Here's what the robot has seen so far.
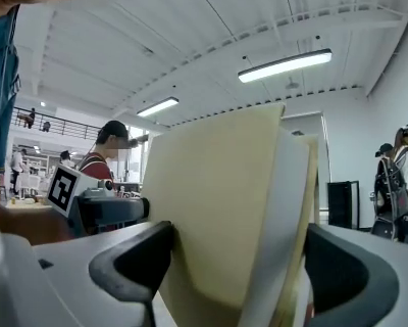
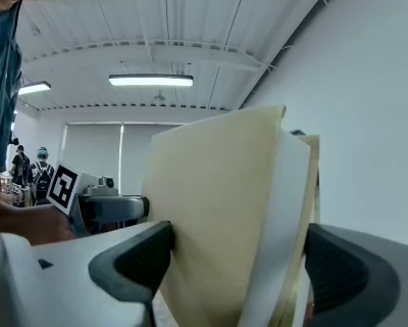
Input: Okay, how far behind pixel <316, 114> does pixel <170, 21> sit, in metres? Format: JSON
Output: {"answer_m": 0.26}
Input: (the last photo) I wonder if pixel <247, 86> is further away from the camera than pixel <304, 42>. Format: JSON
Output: {"answer": true}
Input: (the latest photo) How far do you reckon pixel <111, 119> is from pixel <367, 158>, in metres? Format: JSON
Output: {"answer_m": 4.53}
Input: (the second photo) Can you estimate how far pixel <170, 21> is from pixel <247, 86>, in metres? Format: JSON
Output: {"answer_m": 1.49}
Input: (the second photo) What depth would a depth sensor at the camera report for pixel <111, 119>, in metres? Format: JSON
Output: {"answer_m": 3.55}
